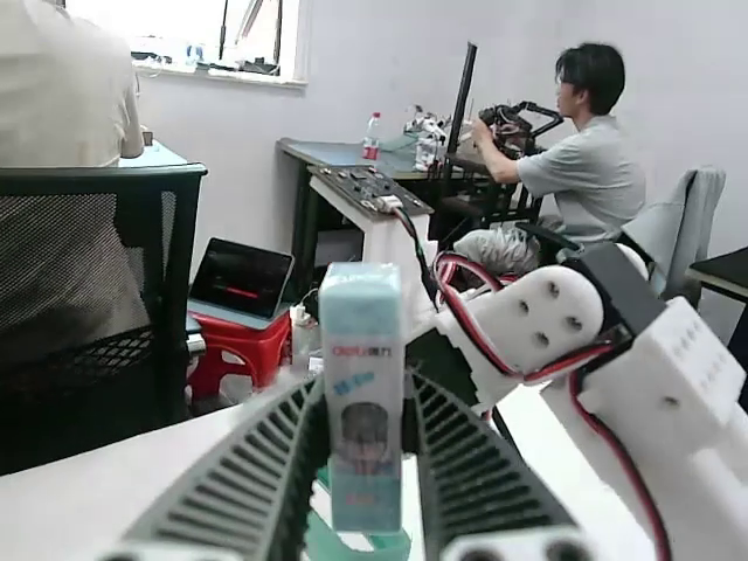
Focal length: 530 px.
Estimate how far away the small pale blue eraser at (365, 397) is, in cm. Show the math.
Actual span: about 1.7 cm
Edge pixels: (326, 397), (402, 397)
Span in the image = 402 - 326 = 76 px
Depth = focal length * actual span / span in the image = 530 * 1.7 / 76 = 11.9 cm
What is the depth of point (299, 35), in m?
2.075
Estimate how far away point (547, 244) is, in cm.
176.8
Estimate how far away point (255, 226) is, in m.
2.221
